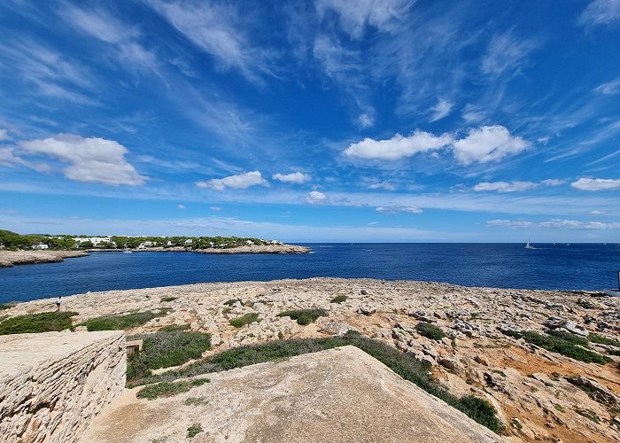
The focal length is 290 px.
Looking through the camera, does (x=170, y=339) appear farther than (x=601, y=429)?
Yes

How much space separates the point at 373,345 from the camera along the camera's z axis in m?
16.5

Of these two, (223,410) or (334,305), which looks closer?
(223,410)

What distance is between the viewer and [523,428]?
10.7 metres

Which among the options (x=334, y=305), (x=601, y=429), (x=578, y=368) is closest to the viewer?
(x=601, y=429)

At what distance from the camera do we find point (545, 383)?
13.9m

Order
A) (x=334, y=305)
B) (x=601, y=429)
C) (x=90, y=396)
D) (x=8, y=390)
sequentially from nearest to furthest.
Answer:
(x=8, y=390)
(x=90, y=396)
(x=601, y=429)
(x=334, y=305)

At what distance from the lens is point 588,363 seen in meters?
16.4

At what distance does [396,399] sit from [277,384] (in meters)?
4.27

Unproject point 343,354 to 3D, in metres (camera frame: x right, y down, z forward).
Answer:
(1.51, 6.06, 12.96)

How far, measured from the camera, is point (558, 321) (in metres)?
24.2

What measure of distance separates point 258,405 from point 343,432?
9.66 feet

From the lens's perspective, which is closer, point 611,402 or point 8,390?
point 8,390

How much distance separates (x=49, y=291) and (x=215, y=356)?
54012 millimetres

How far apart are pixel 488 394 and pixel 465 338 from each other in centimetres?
789

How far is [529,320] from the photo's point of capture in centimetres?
2484

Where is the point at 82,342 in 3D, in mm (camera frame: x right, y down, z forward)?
(-7261, 3864, 9117)

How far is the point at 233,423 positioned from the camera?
332 inches

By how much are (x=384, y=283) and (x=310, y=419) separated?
48.2 m

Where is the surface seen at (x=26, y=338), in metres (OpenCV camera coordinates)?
(-9.27, 3.81, 9.32)

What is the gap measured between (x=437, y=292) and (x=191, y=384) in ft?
127

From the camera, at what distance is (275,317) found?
933 inches

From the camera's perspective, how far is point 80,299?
36688 mm
